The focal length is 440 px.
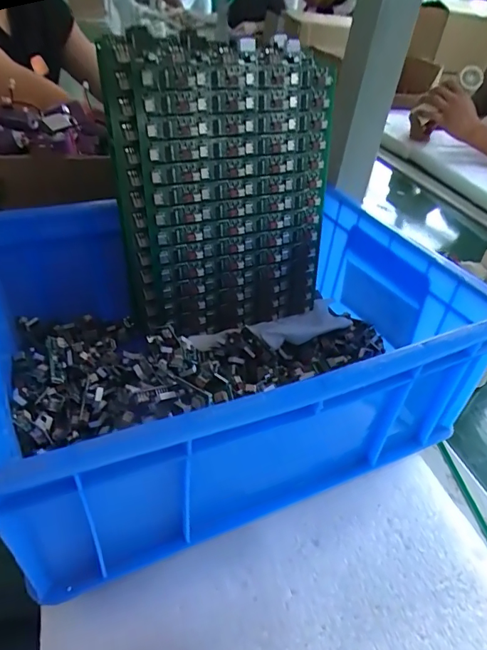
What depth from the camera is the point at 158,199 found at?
329 mm

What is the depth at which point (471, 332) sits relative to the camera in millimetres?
268

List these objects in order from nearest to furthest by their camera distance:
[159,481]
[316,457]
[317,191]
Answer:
[159,481] < [316,457] < [317,191]

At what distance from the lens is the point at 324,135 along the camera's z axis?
0.370m

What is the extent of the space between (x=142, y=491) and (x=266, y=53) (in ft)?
1.011

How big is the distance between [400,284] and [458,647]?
255 millimetres

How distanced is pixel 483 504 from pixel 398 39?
39.1cm

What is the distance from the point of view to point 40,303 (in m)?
0.431

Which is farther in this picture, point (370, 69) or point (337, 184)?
point (337, 184)

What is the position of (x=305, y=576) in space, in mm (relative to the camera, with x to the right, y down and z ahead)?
(38, 153, 267)

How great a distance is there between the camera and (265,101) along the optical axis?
32.5cm

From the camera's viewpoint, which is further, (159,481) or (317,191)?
(317,191)

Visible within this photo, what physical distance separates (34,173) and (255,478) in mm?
330

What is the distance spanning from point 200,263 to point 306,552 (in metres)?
0.230

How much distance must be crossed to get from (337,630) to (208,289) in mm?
260

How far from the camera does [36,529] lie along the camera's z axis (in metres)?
0.205

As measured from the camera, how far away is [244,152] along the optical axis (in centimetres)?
34.1

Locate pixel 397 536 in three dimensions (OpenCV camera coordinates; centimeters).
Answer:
(10.3, 14.1, 29.3)

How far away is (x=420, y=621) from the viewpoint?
0.255 m

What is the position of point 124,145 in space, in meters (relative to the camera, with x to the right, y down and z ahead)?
(-0.085, -0.128, 0.312)

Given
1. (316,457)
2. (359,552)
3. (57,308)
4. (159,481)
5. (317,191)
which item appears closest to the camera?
(159,481)

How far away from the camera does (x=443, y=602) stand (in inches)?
10.35
